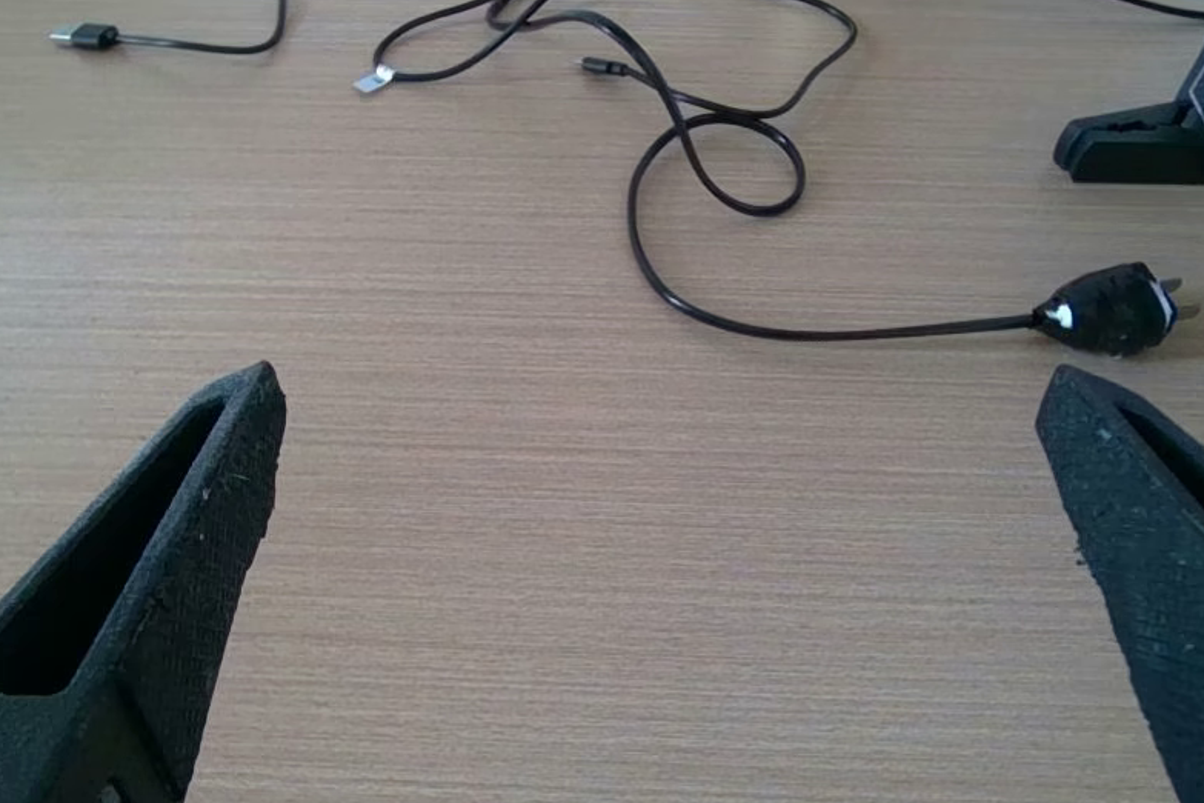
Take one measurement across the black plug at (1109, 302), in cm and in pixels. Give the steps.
Real span ~ 3.1 cm
Endpoints: (1096, 273), (1132, 354)
Span in the image = sqrt((1132 - 1096)**2 + (354 - 273)**2) = 89 px
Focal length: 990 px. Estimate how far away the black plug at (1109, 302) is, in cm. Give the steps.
Distance from the camera = focal length * real span / span in the image = 990 * 3.1 / 89 = 34.5 cm
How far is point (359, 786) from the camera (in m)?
0.259
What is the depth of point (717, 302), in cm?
35.9
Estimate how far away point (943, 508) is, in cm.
31.0
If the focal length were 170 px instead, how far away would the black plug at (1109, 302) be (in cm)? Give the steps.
Distance from the camera = focal length * real span / span in the image = 170 * 3.1 / 89 = 5.9 cm
